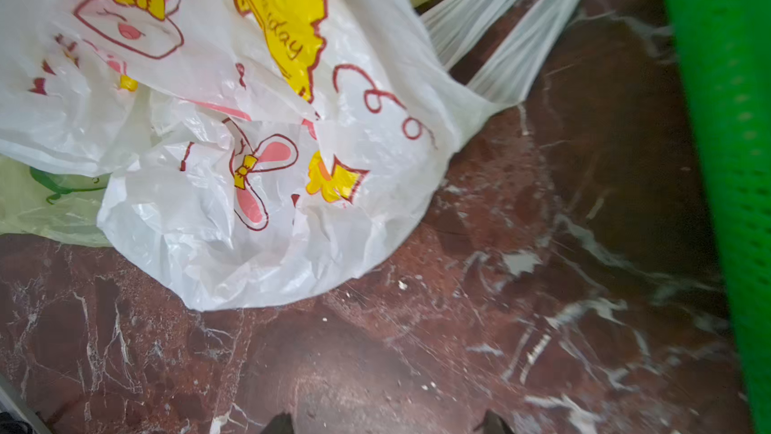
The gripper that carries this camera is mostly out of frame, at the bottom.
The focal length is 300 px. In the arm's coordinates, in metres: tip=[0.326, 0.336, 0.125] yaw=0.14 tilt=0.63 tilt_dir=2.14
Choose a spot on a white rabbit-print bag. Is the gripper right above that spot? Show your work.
White rabbit-print bag: at (269, 109)
Going straight down, the gripper lands at: (436, 353)
Offset right in the image: about -0.088 m
Offset up in the image: about 0.139 m
Image right, in the arm's axes = (cos(yaw), sin(yaw)) = (cos(0.14), sin(0.14)) = (0.990, 0.140)
Image up, in the arm's axes = (-sin(yaw), cos(yaw)) = (-0.140, 0.990)
Move = offset right * image right + offset up * image up = -0.088 * (0.990, 0.140) + 0.139 * (-0.140, 0.990) = (-0.107, 0.125) m
Goal = tip + move = (0.326, 0.336) + (-0.107, 0.125) = (0.219, 0.461) m
Length of the move = sqrt((-0.107)^2 + 0.125^2) = 0.165 m
Lined up (within 0.02 m)? 0.165 >= 0.02, so no
